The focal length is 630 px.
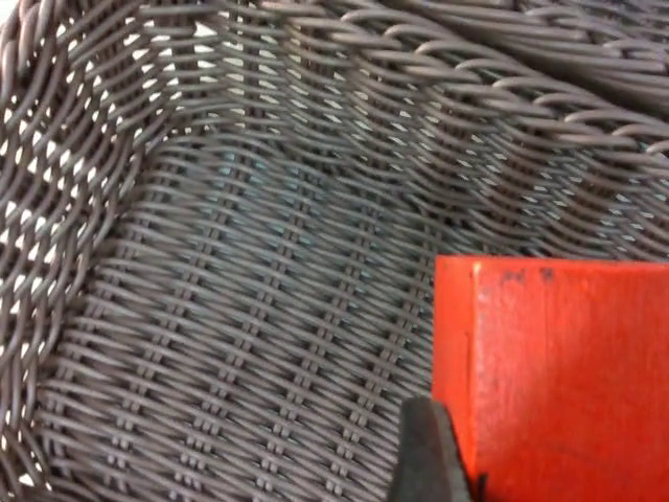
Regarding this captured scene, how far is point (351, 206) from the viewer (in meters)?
0.220

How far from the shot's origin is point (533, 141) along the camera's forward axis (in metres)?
0.177

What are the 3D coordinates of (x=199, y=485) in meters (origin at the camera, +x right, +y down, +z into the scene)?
(-0.042, 0.067, 0.199)

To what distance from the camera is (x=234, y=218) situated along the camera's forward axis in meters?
0.218

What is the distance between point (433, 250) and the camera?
216mm

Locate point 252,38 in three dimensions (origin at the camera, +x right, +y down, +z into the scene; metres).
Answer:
(-0.024, -0.069, 0.192)

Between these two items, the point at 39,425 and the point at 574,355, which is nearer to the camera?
the point at 574,355

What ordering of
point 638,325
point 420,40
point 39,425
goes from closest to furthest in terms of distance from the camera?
point 638,325 < point 420,40 < point 39,425

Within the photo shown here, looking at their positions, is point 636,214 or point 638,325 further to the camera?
point 636,214

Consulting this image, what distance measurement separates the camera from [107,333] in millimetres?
209

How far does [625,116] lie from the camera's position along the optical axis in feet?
0.568

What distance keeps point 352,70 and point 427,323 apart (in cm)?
8.4

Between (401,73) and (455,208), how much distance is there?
0.053m

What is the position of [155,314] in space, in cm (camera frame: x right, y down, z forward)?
(-5.8, 1.5, 20.9)

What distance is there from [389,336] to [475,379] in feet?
0.385

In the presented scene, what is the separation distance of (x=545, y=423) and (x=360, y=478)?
0.388 ft

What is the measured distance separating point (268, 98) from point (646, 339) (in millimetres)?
150

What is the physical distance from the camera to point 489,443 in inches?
3.65

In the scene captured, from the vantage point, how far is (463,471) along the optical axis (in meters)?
0.089

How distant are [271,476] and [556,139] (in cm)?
13.0

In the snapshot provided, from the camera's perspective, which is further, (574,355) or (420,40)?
(420,40)

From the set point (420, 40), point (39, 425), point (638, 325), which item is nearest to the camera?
point (638, 325)

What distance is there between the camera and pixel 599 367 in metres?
0.092
